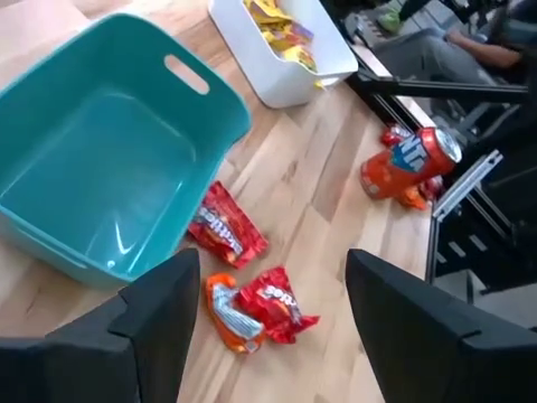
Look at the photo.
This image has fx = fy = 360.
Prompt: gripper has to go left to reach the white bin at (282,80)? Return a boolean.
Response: false

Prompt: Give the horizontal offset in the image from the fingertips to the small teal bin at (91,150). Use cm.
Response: Just about 14.3 centimetres to the left.

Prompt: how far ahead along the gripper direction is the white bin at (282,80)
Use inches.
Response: Close to 14.7 inches.

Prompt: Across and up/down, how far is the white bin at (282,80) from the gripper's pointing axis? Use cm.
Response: Go 3.6 centimetres to the right and 4.7 centimetres up.

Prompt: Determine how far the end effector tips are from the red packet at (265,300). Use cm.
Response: Roughly 23.9 centimetres.

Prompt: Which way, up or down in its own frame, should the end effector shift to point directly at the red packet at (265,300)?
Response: The gripper should go down.

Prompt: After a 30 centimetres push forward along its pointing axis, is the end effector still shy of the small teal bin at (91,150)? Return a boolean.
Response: false

